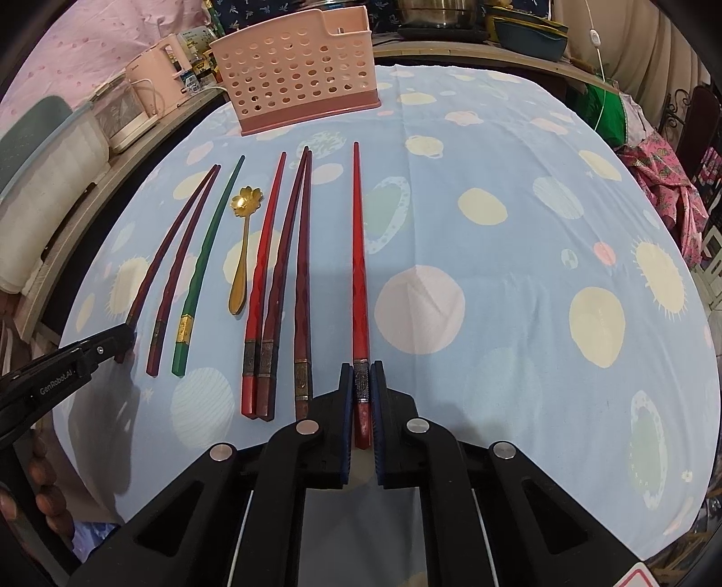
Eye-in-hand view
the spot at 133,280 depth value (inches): 7.7
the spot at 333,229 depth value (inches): 6.9
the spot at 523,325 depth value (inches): 4.9
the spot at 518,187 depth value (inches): 6.8
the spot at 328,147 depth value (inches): 9.2
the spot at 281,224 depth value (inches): 7.4
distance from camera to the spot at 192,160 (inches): 11.6
